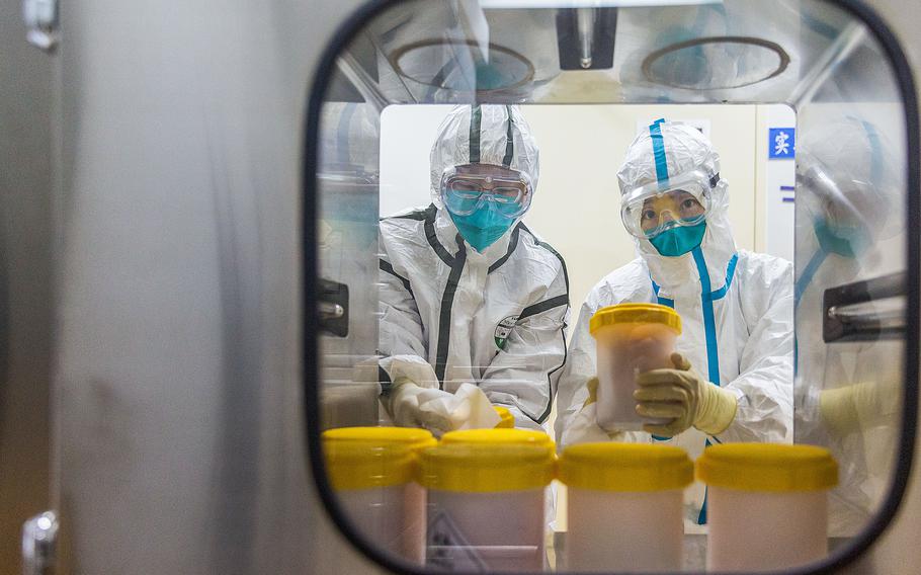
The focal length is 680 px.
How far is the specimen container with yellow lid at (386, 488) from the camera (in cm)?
74.0
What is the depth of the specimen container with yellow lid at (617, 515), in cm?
66.7
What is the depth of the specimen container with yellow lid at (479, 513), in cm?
68.0
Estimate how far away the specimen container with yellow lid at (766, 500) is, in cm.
66.9
